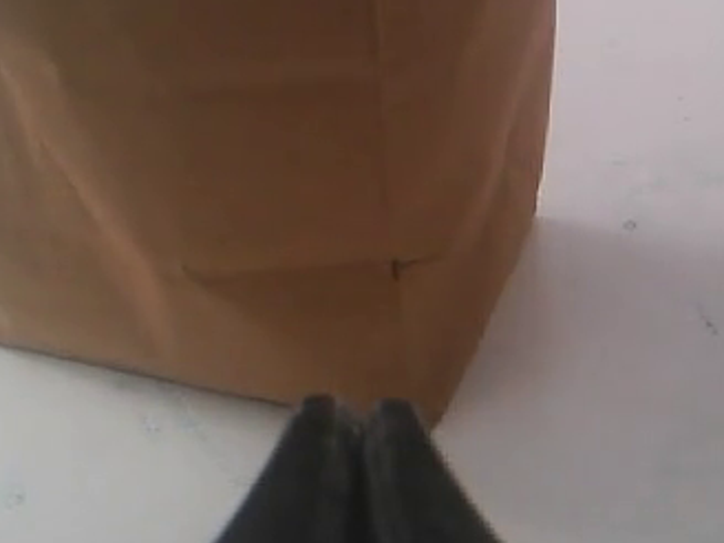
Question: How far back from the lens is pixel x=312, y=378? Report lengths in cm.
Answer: 38.3 cm

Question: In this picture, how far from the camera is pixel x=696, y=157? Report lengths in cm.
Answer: 51.0 cm

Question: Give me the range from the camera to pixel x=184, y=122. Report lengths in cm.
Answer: 32.7 cm

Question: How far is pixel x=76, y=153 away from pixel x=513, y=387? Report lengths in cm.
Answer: 17.4 cm

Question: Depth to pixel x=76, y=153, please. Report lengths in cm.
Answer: 35.1 cm

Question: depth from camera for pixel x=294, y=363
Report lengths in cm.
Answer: 38.1 cm

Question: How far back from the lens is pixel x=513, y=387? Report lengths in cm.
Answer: 39.8 cm

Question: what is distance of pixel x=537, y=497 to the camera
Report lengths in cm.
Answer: 35.5 cm

